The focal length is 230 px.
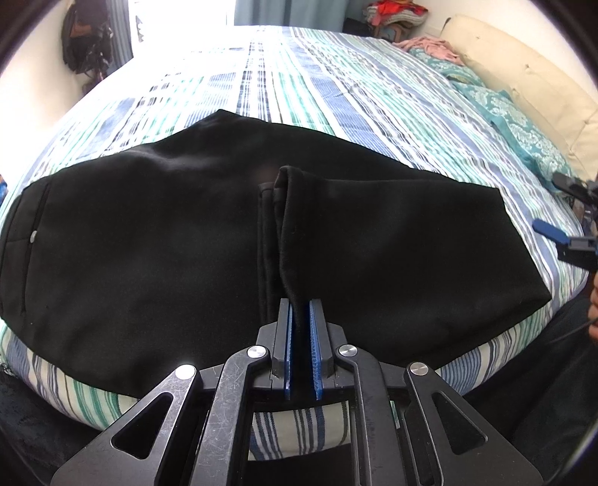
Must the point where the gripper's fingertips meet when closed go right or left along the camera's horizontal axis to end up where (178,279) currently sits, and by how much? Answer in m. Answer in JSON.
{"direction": "left", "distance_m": 0.071}

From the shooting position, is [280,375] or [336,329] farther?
[336,329]

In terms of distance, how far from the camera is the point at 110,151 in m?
0.22

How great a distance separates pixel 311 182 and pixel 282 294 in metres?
0.08

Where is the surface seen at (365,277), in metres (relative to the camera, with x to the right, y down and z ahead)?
(0.042, 0.019, 0.135)

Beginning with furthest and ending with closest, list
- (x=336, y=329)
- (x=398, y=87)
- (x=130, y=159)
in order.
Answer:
(x=398, y=87)
(x=130, y=159)
(x=336, y=329)

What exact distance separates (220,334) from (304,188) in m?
0.10

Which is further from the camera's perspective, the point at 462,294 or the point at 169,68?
the point at 169,68

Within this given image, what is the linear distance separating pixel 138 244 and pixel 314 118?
10.43 inches

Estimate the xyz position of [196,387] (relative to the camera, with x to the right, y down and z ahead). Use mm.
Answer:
(-33, 46, 60)

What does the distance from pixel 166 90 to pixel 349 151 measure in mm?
400

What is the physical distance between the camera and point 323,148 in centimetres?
19.0

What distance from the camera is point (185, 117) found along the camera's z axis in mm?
259

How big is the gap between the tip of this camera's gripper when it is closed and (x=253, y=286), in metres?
0.03

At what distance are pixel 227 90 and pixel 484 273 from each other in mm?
439

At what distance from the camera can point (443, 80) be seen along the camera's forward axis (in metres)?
0.67

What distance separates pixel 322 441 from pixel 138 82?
2.404 ft

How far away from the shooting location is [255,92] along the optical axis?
31.7cm

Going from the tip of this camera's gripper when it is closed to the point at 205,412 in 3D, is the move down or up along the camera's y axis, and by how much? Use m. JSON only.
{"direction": "down", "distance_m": 0.022}

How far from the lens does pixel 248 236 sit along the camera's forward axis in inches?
5.76

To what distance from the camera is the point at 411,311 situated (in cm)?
13.2

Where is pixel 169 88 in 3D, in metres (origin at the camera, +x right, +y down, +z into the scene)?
(-0.254, -0.317, 0.327)

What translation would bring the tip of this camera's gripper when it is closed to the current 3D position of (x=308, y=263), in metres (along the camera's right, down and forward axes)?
(0.007, -0.025, 0.003)

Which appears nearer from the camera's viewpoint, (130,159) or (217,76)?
(130,159)

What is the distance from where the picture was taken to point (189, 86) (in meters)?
0.33

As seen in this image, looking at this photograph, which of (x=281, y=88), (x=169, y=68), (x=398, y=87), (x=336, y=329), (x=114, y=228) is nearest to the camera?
(x=336, y=329)

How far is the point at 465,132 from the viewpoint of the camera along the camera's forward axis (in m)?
0.41
